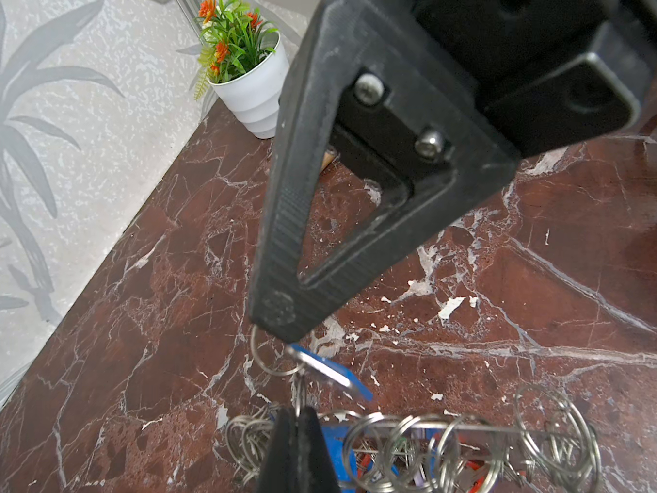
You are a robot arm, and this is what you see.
**Question:** As seen in the photo, which lies farther from the camera: the surface at [133, 384] or the surface at [550, 3]? Use a full sentence.
**Answer:** Of the surface at [133, 384] and the surface at [550, 3], the more distant from the viewpoint is the surface at [133, 384].

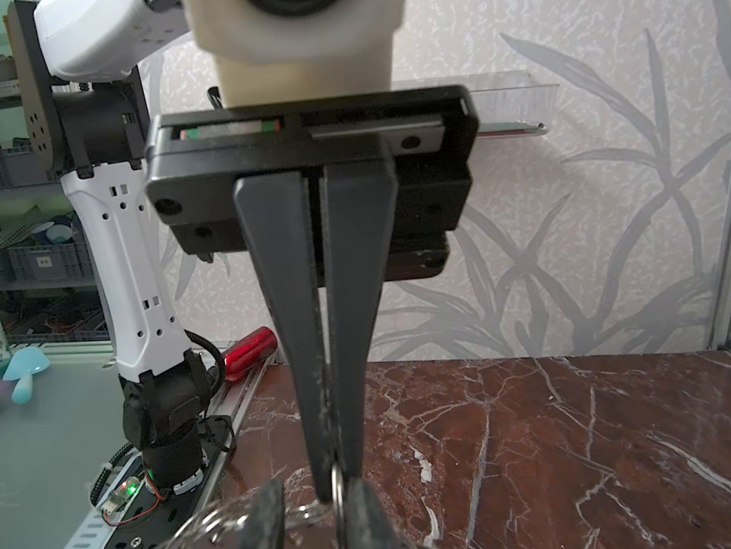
**Question:** As seen in the photo, which lies farther from the camera: the surface at [701, 125] or the surface at [621, 539]? Use a full sentence.
**Answer:** Of the surface at [701, 125] and the surface at [621, 539], the more distant from the viewpoint is the surface at [701, 125].

